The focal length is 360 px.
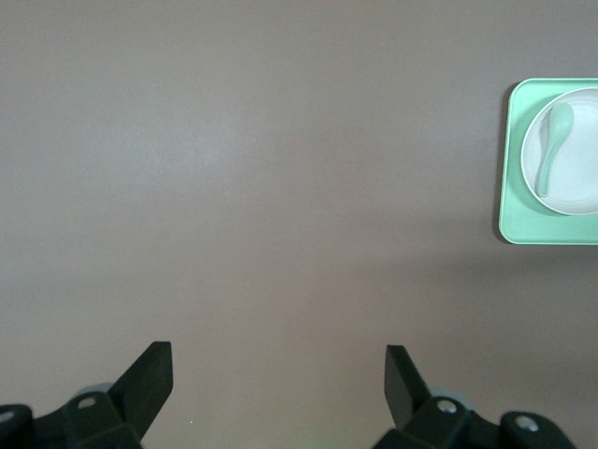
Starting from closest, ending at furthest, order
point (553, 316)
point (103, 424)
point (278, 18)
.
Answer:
point (103, 424), point (278, 18), point (553, 316)

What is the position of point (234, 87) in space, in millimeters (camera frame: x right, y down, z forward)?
(-109, -230, 590)

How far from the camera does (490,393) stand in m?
0.651

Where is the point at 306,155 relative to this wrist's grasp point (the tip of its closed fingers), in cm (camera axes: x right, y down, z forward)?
(1.7, -18.3, 43.8)

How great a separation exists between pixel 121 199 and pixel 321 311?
396 mm

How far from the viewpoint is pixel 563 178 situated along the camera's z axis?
588mm

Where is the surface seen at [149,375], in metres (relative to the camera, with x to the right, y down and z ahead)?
(-0.055, 0.053, 0.129)

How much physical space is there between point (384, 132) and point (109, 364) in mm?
639

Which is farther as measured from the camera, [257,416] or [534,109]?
[257,416]

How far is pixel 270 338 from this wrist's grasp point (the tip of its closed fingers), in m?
0.502

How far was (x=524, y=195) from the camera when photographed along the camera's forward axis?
0.600 meters

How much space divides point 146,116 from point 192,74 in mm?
105

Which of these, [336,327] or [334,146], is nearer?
[334,146]

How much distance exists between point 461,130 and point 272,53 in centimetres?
33.2

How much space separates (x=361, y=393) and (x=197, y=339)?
1.024 feet

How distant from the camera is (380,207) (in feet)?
2.005

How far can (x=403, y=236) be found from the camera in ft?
2.024

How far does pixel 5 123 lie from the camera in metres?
0.605

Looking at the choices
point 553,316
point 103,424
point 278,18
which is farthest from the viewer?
point 553,316

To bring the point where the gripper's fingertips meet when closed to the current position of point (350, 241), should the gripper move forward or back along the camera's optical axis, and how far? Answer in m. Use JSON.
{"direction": "forward", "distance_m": 0.456}

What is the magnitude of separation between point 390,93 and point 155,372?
56.4cm

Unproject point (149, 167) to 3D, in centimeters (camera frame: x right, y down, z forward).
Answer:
(-25.8, -10.2, 61.0)

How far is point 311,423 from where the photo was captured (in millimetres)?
666

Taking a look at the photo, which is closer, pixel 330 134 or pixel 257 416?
pixel 330 134

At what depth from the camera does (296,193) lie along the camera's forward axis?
610 millimetres

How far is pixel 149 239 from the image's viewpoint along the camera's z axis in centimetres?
62.7

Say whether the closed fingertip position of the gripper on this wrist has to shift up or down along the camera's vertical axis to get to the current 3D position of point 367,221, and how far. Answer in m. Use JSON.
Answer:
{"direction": "up", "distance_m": 0.075}
